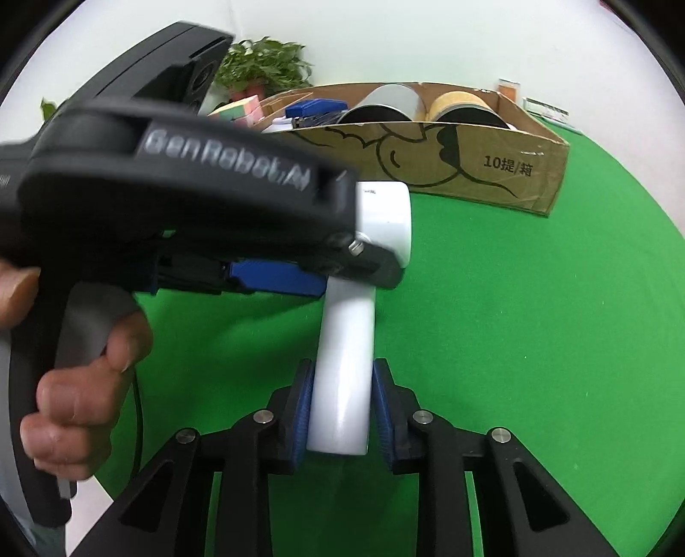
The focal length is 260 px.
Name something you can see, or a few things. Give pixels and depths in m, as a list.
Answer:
- brown cardboard box [471, 172]: 0.186 m
- white plastic hair dryer [347, 343]: 0.106 m

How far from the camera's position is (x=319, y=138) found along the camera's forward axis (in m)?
0.203

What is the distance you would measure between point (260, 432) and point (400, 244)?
9.1cm

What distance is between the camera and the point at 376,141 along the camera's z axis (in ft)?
0.631

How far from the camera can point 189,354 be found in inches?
5.93

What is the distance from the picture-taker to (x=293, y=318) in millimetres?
156

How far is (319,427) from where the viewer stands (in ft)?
0.301

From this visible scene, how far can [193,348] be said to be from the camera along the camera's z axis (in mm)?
153

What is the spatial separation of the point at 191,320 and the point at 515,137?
285 mm

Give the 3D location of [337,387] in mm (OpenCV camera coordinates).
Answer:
(-1, 34, 97)

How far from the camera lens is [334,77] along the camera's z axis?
0.768 metres

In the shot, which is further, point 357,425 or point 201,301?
point 201,301

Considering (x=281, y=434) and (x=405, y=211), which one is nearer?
(x=281, y=434)

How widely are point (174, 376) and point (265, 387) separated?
0.226 ft

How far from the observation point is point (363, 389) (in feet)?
0.327

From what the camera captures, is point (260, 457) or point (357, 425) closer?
point (260, 457)

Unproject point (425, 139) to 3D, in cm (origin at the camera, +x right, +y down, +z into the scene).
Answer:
(6.9, -12.8, 17.7)

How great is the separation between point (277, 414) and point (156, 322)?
16.0cm
